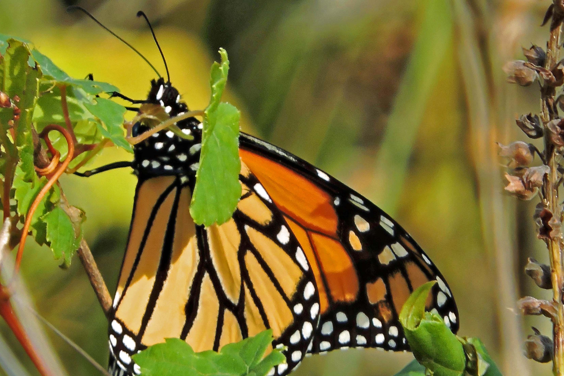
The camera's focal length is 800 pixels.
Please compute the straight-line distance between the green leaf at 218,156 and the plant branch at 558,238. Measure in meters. 0.055 m
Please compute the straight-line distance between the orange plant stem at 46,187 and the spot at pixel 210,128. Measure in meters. 0.027 m
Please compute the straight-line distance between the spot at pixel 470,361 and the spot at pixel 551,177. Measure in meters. 0.031 m
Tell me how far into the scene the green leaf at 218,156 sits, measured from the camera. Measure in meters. 0.133 m
